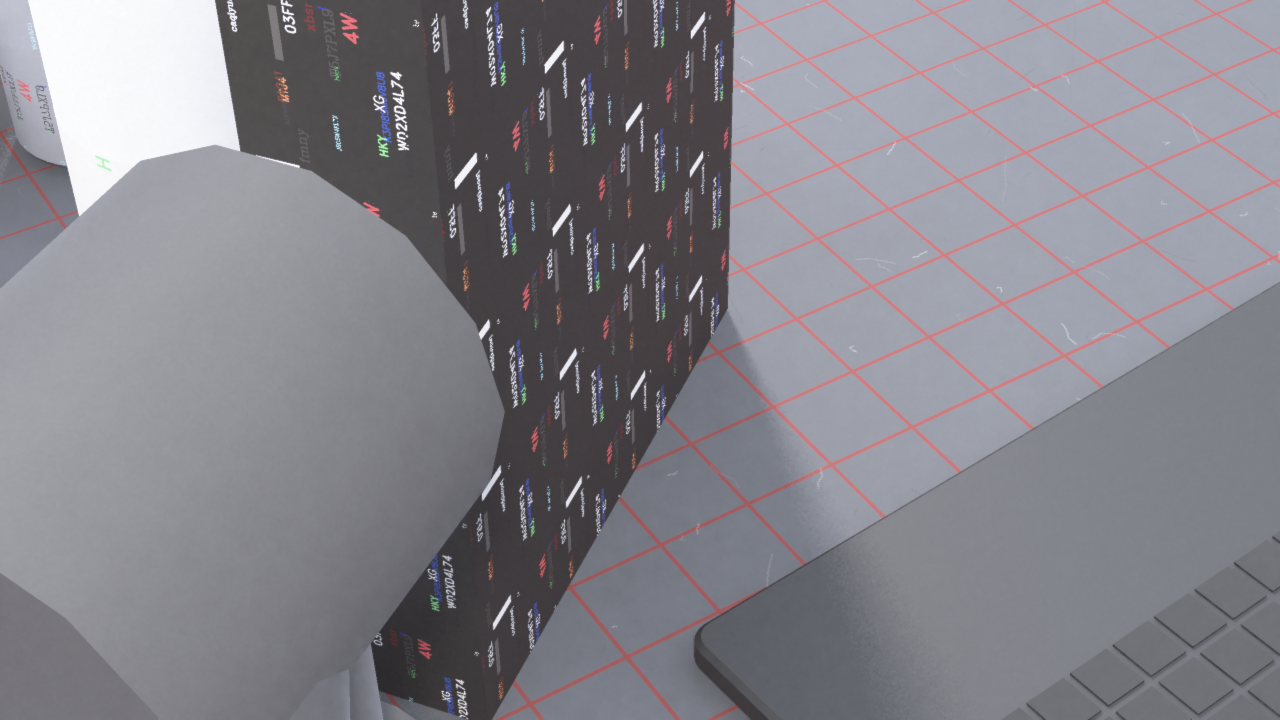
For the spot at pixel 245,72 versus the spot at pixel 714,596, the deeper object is the spot at pixel 714,596.
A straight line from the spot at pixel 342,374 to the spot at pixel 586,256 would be 288 millimetres long.
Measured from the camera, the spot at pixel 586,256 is 624 millimetres away.
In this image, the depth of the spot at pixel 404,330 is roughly 352 millimetres.
